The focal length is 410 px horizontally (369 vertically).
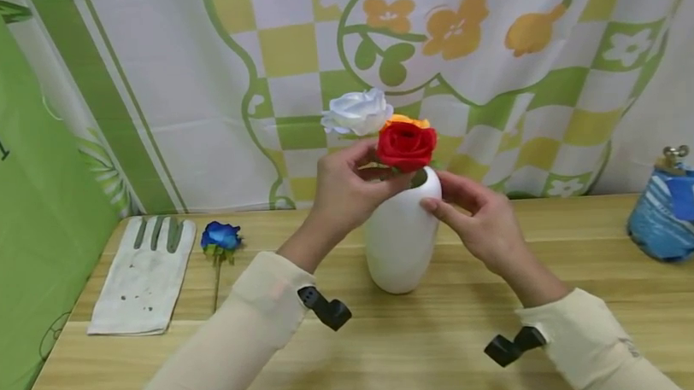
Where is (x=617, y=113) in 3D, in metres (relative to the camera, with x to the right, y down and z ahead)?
(0.395, -0.134, 0.657)

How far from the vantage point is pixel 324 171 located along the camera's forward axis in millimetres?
417

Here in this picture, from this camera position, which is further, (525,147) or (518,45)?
(525,147)

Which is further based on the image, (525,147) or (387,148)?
(525,147)

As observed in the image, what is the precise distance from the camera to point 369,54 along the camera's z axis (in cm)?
53.5

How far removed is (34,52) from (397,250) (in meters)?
0.599

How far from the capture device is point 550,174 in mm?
752

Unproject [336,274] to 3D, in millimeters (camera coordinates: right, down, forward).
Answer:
(-18, 139, 663)

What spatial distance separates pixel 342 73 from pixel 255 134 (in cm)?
17.5

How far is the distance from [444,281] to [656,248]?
0.306 meters

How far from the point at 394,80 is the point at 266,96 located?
178 millimetres

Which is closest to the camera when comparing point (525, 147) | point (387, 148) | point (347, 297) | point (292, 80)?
point (387, 148)

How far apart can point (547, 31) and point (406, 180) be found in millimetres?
282

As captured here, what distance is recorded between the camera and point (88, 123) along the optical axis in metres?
0.641

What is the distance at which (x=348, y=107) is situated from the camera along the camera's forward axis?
1.425ft

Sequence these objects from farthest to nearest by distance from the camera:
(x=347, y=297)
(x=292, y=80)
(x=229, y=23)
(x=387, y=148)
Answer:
1. (x=347, y=297)
2. (x=292, y=80)
3. (x=229, y=23)
4. (x=387, y=148)

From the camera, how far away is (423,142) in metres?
0.379

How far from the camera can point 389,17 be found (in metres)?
0.502

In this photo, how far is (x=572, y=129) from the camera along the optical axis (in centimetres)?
67.5

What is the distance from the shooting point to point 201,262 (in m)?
0.685

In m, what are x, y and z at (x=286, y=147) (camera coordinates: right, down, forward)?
(-0.097, -0.083, 0.647)

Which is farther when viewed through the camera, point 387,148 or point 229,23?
point 229,23

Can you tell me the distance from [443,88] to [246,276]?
399mm
